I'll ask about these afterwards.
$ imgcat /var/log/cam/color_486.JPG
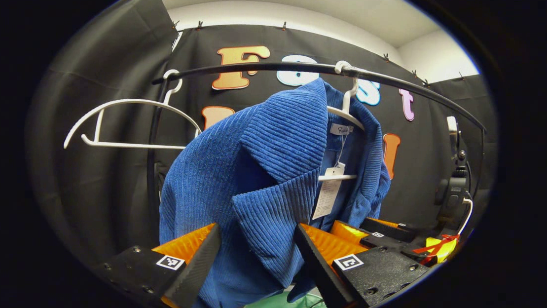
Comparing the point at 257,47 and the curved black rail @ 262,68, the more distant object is the point at 257,47.
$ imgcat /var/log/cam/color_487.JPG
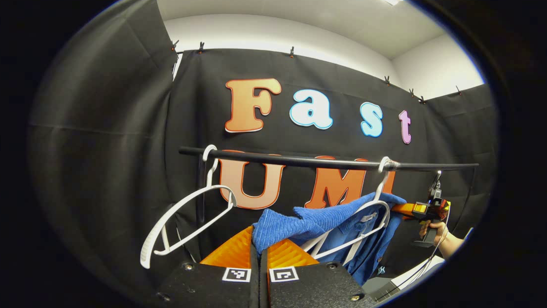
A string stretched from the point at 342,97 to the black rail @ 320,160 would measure 71 centimeters.
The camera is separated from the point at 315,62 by 78 centimeters.
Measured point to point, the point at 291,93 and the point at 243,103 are 25 centimeters apart.
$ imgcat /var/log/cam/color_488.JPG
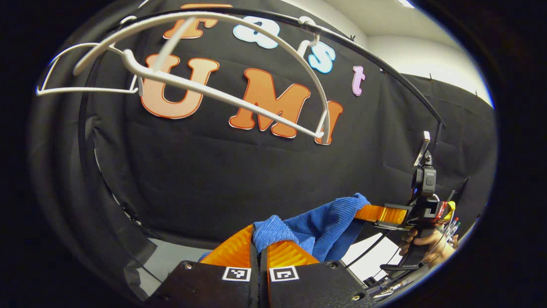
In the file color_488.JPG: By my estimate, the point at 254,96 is 62 centimeters from the camera.
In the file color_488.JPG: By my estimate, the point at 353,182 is 92 centimeters from the camera.
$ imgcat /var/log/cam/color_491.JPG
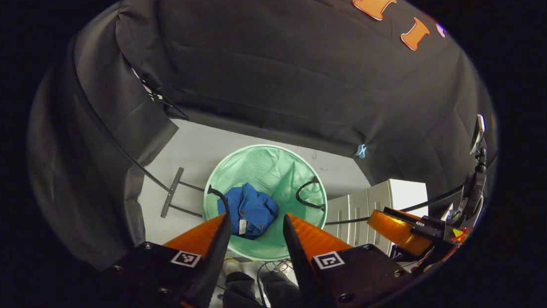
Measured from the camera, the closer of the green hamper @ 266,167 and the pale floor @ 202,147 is the green hamper.
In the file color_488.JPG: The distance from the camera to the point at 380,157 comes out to 85 centimeters.
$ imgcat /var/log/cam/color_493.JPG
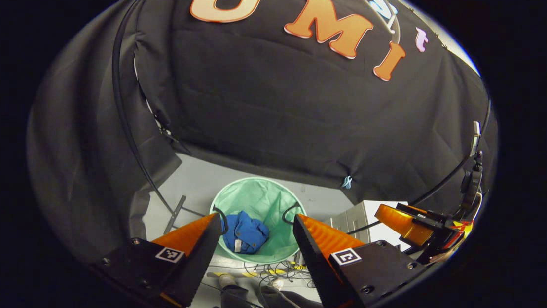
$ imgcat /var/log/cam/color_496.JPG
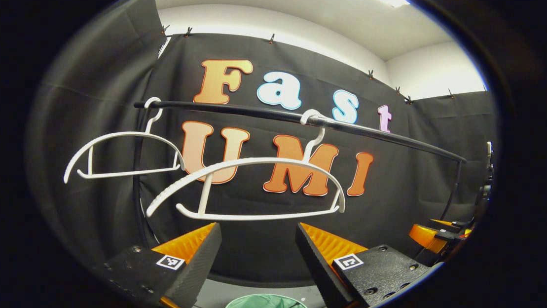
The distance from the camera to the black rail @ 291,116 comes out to 24 centimeters.
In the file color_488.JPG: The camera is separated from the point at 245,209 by 86 centimeters.
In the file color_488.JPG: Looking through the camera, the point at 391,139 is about 81 centimeters away.
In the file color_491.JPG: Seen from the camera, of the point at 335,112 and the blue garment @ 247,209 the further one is the point at 335,112.
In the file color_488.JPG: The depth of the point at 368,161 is 87 centimeters.
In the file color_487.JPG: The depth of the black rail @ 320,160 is 25 centimeters.
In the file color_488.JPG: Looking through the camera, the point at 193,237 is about 82 centimeters away.
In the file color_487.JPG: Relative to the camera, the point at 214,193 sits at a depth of 69 centimeters.
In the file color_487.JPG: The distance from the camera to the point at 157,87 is 53 centimeters.
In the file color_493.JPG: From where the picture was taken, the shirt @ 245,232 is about 63 centimeters away.
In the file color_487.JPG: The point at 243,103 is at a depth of 69 centimeters.
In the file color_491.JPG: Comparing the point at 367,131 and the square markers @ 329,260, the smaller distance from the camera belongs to the square markers @ 329,260.
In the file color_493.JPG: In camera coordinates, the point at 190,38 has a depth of 39 centimeters.
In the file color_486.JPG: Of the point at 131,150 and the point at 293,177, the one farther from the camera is the point at 131,150.
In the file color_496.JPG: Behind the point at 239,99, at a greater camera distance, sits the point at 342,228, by 12 centimeters.
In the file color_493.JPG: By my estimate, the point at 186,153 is 99 centimeters from the camera.
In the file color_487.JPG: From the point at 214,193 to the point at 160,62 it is 81 centimeters.
